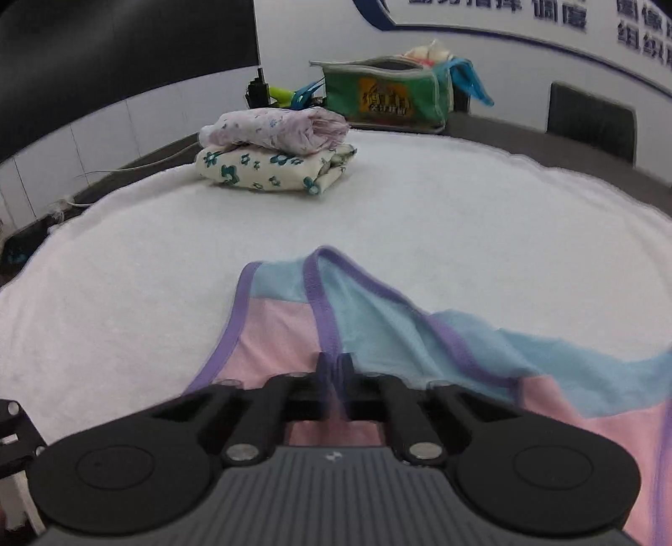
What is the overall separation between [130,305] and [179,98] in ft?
7.14

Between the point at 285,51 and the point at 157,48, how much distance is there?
1.23 metres

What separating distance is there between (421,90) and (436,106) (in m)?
0.05

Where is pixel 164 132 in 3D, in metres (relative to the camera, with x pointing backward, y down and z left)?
(-1.735, -1.041, 1.158)

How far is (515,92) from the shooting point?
1.70 meters

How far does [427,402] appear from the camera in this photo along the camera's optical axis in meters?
0.08

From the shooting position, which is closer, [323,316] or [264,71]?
[323,316]

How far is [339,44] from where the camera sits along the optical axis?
2164 mm

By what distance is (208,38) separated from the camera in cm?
162.7

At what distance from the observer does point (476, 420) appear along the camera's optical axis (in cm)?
6.5

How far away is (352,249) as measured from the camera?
25.5 cm

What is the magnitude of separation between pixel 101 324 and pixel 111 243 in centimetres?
15.6

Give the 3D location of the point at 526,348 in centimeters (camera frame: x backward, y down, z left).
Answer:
(-15.6, 3.7, -11.2)

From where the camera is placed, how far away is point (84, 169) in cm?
135.4

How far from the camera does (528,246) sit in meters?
0.25

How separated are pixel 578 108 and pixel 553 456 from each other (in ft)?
5.33

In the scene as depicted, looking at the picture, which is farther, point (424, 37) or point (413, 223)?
point (424, 37)

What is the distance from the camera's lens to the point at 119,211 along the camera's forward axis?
382mm

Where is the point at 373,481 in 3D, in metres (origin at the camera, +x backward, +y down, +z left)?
(-0.050, 0.036, -0.007)

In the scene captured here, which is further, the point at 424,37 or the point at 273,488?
the point at 424,37

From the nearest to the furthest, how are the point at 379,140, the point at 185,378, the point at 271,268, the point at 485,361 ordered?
the point at 485,361 → the point at 185,378 → the point at 271,268 → the point at 379,140

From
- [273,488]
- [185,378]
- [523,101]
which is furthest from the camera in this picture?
[523,101]

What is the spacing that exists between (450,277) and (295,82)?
9.397ft
